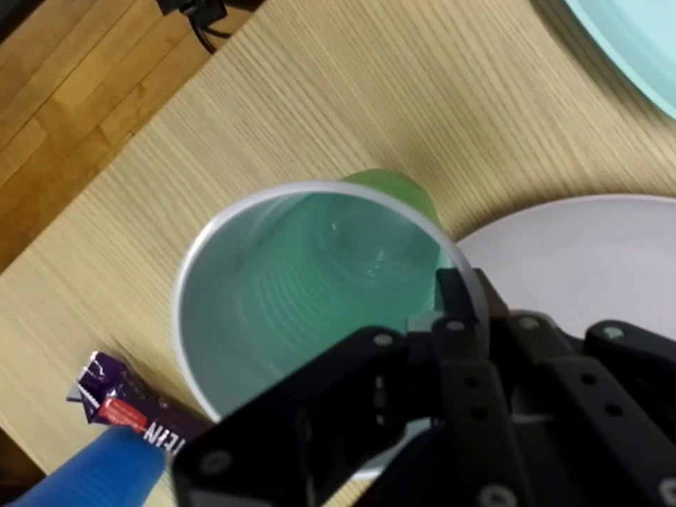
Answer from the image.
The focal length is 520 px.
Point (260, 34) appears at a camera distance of 29.4 centimetres.
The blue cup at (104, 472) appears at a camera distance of 37.9 centimetres.
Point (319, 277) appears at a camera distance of 23.3 centimetres.
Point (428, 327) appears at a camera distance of 13.5 centimetres.
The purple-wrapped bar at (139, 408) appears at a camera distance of 37.7 centimetres.
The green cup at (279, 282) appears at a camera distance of 20.9 centimetres.
